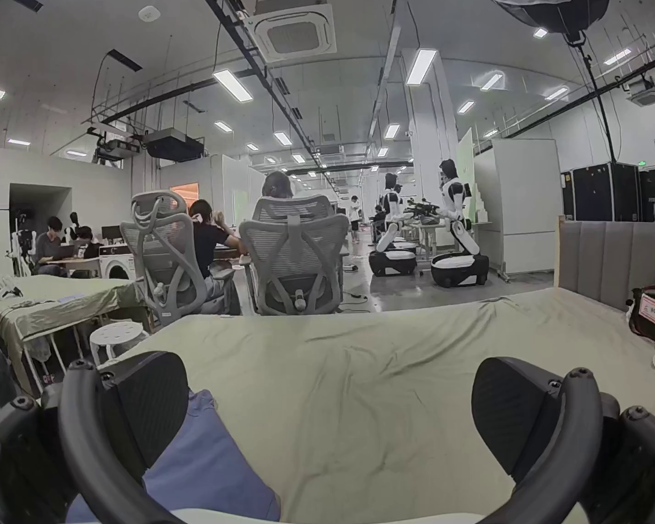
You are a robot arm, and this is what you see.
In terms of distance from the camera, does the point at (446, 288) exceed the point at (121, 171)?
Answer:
no
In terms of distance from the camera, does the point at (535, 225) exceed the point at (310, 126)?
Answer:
no
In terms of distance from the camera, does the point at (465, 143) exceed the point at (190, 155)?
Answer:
no
